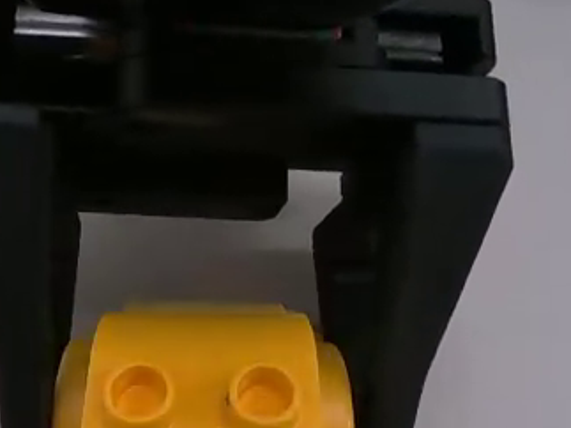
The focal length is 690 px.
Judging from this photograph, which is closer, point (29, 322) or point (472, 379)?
point (29, 322)

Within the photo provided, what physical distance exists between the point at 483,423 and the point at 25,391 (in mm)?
107

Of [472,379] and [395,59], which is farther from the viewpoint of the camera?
[472,379]

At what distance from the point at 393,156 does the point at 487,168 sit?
0.60 inches

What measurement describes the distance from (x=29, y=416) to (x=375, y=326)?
6.3cm

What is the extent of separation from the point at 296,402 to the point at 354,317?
0.192 ft

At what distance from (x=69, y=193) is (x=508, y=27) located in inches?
8.90

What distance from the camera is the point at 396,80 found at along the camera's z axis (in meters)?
0.120

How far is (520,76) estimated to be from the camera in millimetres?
274

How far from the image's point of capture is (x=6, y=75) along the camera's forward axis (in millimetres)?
115

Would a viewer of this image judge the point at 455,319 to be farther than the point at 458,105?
Yes

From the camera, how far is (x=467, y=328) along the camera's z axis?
186 mm

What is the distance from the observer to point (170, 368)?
0.094m

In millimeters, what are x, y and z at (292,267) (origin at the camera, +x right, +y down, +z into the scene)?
(2, 15, 194)

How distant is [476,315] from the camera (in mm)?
190

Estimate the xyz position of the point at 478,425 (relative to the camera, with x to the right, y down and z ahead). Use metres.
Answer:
(0.045, 0.050, 0.166)

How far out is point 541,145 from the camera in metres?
0.245

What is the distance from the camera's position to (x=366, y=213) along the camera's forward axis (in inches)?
5.35

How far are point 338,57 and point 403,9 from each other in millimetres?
20

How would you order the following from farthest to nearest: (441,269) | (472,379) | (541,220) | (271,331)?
(541,220), (472,379), (441,269), (271,331)

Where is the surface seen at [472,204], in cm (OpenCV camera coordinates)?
(3.1, -0.1, 12.0)

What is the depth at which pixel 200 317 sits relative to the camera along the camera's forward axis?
0.103 m

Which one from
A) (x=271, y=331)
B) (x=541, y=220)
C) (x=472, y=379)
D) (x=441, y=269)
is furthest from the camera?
(x=541, y=220)
